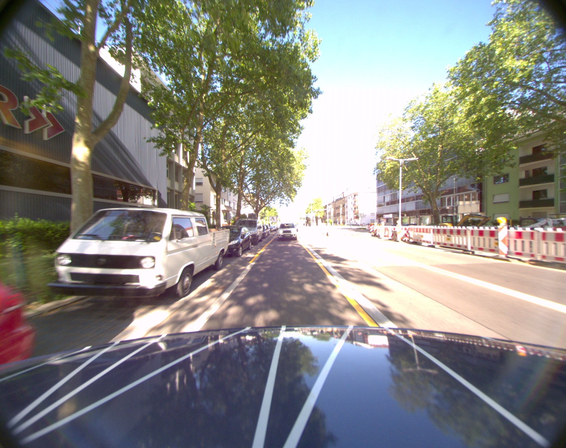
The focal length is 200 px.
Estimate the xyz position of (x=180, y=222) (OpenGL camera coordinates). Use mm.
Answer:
(-2252, 81, -4313)

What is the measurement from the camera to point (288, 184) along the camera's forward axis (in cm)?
3152

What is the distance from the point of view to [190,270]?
14.6 ft

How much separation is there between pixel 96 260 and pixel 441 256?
11089 mm

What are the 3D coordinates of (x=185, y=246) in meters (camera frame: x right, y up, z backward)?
(-2.15, -0.43, -4.31)

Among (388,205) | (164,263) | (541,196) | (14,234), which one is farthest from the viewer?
(388,205)

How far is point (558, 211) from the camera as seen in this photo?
73.2 feet

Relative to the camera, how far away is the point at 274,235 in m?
29.0

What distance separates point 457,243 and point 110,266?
2176 centimetres

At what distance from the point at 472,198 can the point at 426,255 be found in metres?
33.8

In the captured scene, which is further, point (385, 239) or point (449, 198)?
point (449, 198)

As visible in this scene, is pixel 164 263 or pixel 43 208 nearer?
pixel 164 263

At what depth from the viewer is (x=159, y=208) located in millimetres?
19301

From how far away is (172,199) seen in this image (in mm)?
24129

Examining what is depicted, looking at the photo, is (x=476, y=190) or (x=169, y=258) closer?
(x=169, y=258)

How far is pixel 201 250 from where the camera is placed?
199 inches

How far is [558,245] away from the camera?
569 cm

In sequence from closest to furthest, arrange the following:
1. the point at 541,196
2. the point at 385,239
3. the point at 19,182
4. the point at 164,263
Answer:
the point at 164,263 < the point at 19,182 < the point at 385,239 < the point at 541,196

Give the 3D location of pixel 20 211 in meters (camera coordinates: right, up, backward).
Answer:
(-12.13, 0.69, -9.14)

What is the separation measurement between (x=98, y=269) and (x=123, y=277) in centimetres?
35

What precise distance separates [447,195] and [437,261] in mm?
38225

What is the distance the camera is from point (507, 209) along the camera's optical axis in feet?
89.5

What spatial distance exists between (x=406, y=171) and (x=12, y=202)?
45.5m
